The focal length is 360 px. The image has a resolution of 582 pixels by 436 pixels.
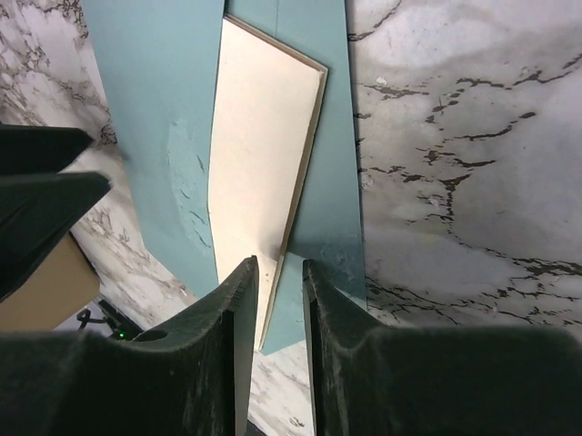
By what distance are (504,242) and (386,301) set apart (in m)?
0.05

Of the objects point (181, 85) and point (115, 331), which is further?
point (115, 331)

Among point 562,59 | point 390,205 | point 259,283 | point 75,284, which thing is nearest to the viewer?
point 562,59

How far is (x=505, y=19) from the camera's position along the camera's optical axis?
6.8 cm

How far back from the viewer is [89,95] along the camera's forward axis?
20.7 centimetres

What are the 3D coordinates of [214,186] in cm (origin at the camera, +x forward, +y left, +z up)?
(16.6, 3.7, 1.6)

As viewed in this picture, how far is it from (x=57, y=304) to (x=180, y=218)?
35.7 cm

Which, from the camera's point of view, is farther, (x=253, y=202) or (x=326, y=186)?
(x=253, y=202)

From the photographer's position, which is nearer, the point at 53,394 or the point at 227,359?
the point at 53,394

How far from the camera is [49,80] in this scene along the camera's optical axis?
0.771ft

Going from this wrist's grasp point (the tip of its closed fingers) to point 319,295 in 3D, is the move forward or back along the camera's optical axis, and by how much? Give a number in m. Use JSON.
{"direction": "back", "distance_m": 0.047}

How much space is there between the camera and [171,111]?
0.16 m

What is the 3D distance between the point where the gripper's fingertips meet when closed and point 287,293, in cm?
3.1

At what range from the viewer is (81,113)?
0.23 m

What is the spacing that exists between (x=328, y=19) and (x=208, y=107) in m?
0.07

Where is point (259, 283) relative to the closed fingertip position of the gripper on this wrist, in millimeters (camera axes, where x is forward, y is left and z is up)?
(35, 12, -13)

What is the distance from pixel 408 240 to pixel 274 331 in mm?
123

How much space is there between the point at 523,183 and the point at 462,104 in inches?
0.90

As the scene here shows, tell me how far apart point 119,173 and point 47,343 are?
0.23 meters

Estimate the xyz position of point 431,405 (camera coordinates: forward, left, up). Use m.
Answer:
(0.029, -0.011, -0.015)

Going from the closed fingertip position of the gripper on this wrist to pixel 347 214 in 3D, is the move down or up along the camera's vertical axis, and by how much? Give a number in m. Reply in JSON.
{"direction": "up", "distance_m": 0.021}

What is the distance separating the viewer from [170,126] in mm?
164

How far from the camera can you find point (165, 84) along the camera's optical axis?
150 millimetres

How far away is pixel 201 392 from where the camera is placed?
6.5cm

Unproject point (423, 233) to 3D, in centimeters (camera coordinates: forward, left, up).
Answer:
(10.6, -3.8, -0.4)

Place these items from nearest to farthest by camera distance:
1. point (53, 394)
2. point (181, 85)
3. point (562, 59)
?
point (53, 394) < point (562, 59) < point (181, 85)

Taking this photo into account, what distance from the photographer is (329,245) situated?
0.445ft
